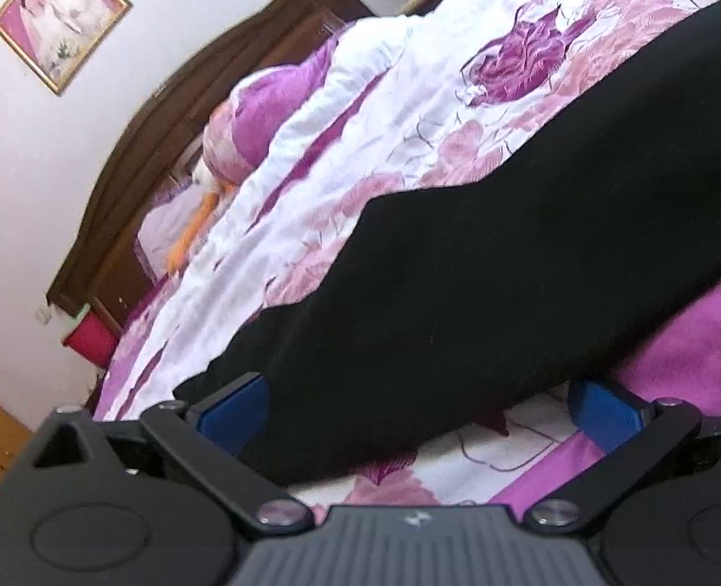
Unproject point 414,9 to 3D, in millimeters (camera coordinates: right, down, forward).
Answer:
(200, -1191, 1721)

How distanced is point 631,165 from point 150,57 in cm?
228.8

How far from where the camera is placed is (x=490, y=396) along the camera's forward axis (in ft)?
0.429

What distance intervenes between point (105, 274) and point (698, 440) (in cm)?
237.5

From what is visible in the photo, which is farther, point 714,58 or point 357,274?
point 357,274

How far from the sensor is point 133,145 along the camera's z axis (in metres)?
1.939

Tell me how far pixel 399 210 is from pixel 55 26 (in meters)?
2.462

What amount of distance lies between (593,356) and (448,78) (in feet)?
1.035

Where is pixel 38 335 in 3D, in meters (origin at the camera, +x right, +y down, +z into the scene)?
(-1.804, 0.260, 2.163)

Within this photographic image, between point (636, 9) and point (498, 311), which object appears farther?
point (636, 9)

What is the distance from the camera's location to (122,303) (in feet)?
6.761

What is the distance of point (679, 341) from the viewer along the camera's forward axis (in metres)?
0.101

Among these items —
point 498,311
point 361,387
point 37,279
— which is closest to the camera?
point 498,311

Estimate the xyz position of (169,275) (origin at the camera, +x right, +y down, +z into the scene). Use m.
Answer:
(-0.698, -0.056, 1.613)

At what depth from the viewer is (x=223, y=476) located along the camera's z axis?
68 mm

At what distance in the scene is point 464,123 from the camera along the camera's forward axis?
297mm

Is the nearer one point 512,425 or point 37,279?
point 512,425

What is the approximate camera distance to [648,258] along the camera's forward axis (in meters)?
0.117

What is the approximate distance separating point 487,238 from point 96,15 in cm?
241.3

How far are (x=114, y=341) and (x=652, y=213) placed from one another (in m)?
2.351

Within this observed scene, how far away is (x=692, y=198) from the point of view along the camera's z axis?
0.365 feet

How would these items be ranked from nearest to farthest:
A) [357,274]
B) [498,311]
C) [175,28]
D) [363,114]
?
[498,311], [357,274], [363,114], [175,28]

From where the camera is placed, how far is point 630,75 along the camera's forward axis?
147 mm
